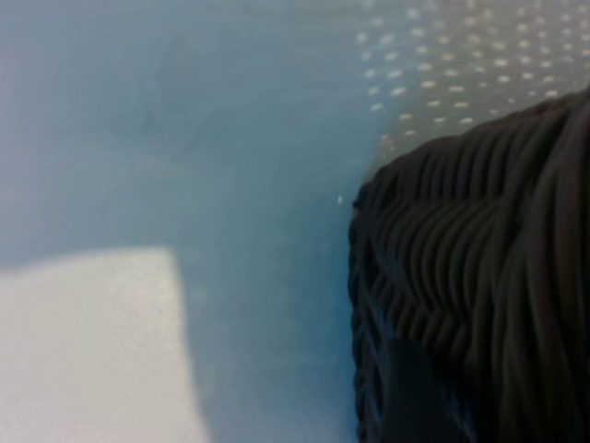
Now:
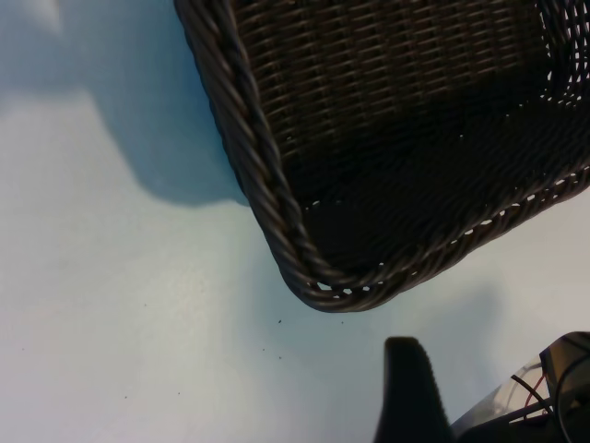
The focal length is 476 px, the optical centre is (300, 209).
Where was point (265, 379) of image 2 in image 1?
out of view
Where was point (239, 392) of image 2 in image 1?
out of view
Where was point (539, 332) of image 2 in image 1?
out of view
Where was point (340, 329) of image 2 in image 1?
out of view
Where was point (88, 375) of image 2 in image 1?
out of view
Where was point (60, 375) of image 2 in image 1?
out of view
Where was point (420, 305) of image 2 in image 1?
out of view
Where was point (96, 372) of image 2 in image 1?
out of view
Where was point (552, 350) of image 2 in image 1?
out of view
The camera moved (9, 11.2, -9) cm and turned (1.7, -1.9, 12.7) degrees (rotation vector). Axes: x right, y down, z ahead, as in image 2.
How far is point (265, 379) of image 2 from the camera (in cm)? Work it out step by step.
In image 1: out of view, so can't triangulate
Depth by eye ≈ 27.4 cm
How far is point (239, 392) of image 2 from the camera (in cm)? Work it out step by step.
In image 1: out of view, so can't triangulate
Depth by eye ≈ 26.7 cm
